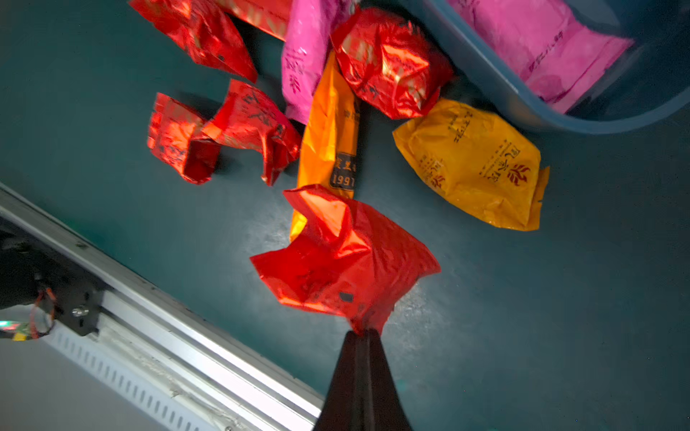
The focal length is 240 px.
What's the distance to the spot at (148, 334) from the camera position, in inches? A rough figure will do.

Roughly 11 in

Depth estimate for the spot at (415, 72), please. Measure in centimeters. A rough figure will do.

Roughly 17 cm

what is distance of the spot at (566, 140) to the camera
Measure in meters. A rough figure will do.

Roughly 0.18 m

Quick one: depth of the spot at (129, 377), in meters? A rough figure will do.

Roughly 0.28 m

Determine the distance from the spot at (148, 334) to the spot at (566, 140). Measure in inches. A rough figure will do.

Roughly 17 in

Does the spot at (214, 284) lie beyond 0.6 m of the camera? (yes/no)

No

